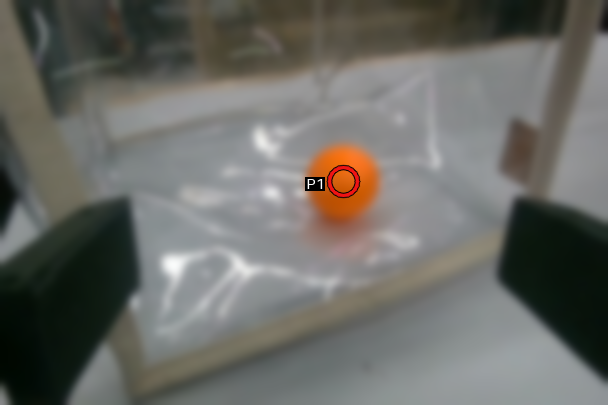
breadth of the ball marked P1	1.6 inches
